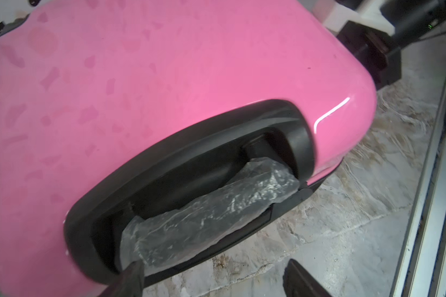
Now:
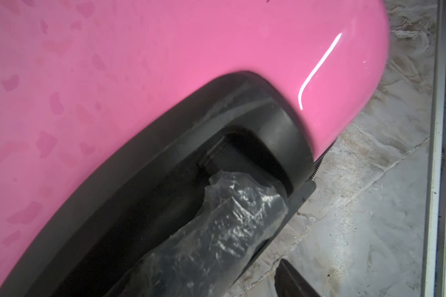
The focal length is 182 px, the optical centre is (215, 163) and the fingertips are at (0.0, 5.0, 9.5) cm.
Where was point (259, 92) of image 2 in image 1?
[292, 113]
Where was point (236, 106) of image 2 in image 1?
[277, 117]
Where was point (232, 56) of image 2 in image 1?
[281, 93]
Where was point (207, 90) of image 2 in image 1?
[262, 104]
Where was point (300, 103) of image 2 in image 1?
[315, 129]
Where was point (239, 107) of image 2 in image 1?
[279, 118]
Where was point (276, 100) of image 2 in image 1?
[301, 121]
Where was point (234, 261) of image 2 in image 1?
[260, 207]
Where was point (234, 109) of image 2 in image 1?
[276, 118]
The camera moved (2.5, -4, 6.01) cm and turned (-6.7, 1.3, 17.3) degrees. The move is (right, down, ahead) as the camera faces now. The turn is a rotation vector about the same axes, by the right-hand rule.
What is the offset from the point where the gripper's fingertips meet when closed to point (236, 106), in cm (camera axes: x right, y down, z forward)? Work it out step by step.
Same point in image 1: (277, 117)
Lens distortion: small
Without the rotation = (277, 117) rotated by (6.7, -1.3, -17.3) degrees = (255, 78)
Parallax in y = 78 - 106 = -28 px
Pixels from centre = 78 - 163 = -85 px
Depth = (focal length × move down - pixels from centre × move ahead) / parallax = (182 × (-4) - (-85) × 6.01) / (-28) = (-728 - (-510.85)) / (-28) = -217.15 / (-28) = 7.8 cm
Right of the camera = (x - centre x) × depth / focal length = (236 - 215) × 7.8 / 182 = 0.9 cm
Down from the camera = (y - centre y) × depth / focal length = (106 - 163) × 7.8 / 182 = -2.4 cm
Offset = (right, down, depth) - fingertips = (0.9, -2.4, 7.8) - (0.0, 5.0, 9.5) = (0.9, -7.4, -1.7) cm
Between the fingers? no
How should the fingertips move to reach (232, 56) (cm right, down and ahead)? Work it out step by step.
Same point in image 1: (281, 93)
Lens distortion: small, but non-square pixels can throw off triangulation
Depth ≈ 9.2 cm
Right of the camera ≈ 0.9 cm
Down from the camera ≈ -5.1 cm
Offset = (right, down, depth) - fingertips = (0.9, -5.1, 9.2) - (0.0, 5.0, 9.5) = (0.9, -10.1, -0.3) cm
Between the fingers? no
